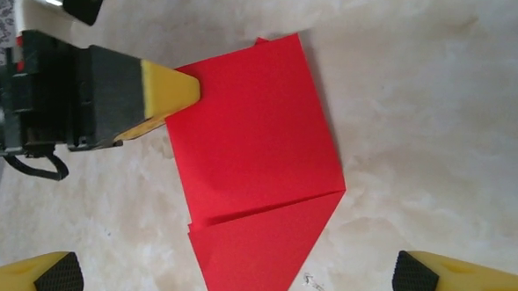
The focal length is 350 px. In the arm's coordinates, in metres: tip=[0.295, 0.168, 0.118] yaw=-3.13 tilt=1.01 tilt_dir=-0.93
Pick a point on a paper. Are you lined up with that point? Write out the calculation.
Paper: at (259, 164)
Going straight down, the gripper lands at: (389, 257)
Error right in the picture ≈ -0.061 m
Error up in the picture ≈ 0.053 m
Picture right, in the arm's axes = (cos(yaw), sin(yaw)) = (cos(-3.13), sin(-3.13)) = (-1.000, -0.012)
Picture up, in the arm's axes = (-sin(yaw), cos(yaw)) = (0.012, -1.000)
Move = error right × picture right + error up × picture up = -0.061 × (-1.000, -0.012) + 0.053 × (0.012, -1.000) = (0.062, -0.052) m
Target = tip + move = (0.295, 0.168) + (0.062, -0.052) = (0.357, 0.116) m
Length of the move = √(0.062² + (-0.052)²) = 0.081 m
Lined up (within 0.02 m)? 0.081 ≥ 0.02, so no
